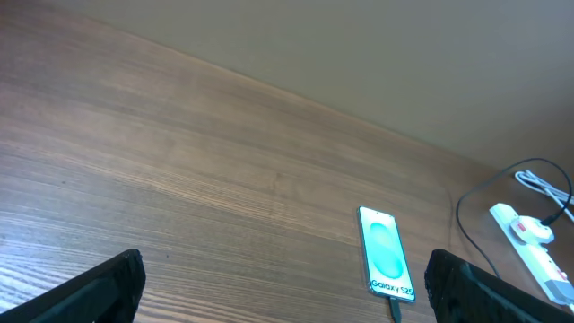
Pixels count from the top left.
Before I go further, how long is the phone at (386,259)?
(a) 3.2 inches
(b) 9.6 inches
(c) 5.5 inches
c
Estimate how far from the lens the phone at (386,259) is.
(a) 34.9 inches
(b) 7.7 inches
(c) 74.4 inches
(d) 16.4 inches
d
